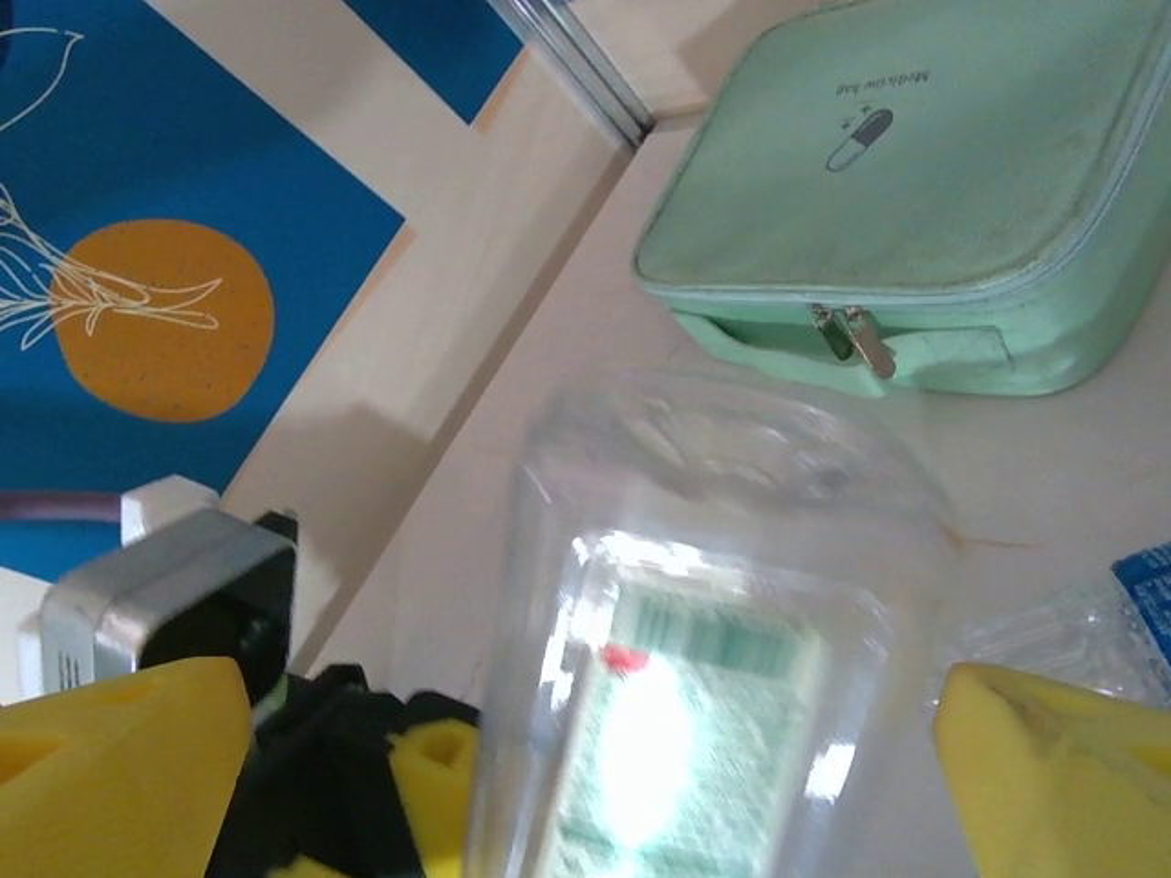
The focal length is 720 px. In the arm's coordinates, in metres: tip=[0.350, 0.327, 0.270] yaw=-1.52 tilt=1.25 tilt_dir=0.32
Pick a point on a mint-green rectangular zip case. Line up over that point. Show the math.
Mint-green rectangular zip case: pixel (915, 202)
Where the gripper would land: below the image
Error right in the image ≈ 0.060 m
Error up in the image ≈ 0.255 m
Image right, in the arm's axes = (cos(yaw), sin(yaw)) = (cos(-1.52), sin(-1.52)) = (0.051, -0.999)
Image up, in the arm's axes = (-sin(yaw), cos(yaw)) = (0.999, 0.051)
Move = error right · image right + error up · image up = 0.060 · (0.051, -0.999) + 0.255 · (0.999, 0.051) = (0.258, -0.047) m
New position = tip + move = (0.350, 0.327) + (0.258, -0.047) = (0.608, 0.280) m
Distance to move = √(0.258² + (-0.047)²) = 0.262 m
Already lined up (within 0.02 m)? 0.262 ≥ 0.02, so no
